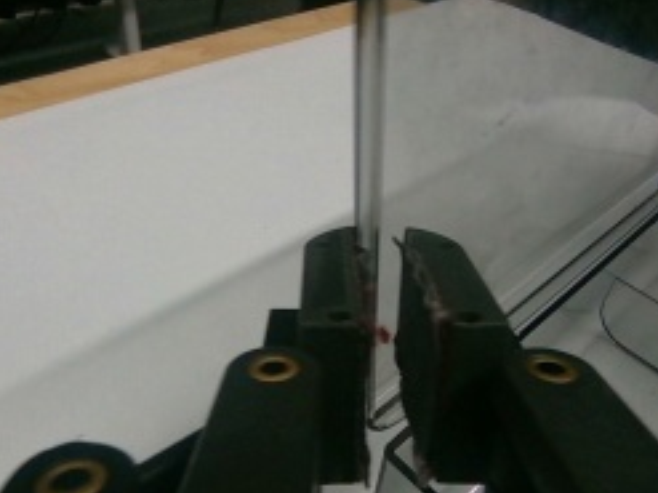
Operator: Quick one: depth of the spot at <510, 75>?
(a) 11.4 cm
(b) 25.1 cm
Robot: a
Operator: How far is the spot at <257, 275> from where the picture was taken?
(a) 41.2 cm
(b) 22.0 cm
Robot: b
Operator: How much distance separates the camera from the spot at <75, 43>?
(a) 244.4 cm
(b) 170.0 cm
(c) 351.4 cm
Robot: b
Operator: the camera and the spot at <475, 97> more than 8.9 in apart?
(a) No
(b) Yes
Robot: a
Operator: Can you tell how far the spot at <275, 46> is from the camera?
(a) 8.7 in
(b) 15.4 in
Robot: b
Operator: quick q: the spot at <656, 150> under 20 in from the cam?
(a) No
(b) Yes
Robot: b
